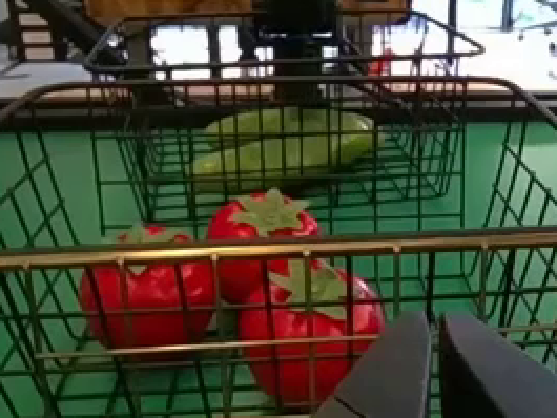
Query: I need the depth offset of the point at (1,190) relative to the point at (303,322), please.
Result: 37.1 centimeters
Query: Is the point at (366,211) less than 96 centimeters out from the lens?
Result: Yes
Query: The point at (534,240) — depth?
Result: 21.4 centimeters
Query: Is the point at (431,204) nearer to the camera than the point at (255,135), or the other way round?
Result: The point at (431,204)
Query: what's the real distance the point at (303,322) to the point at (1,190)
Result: 45.7 centimeters
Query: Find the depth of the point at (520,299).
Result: 38.9 centimeters
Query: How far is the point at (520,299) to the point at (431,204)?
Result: 18.6 centimeters
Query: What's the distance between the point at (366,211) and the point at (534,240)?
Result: 34.8 centimeters
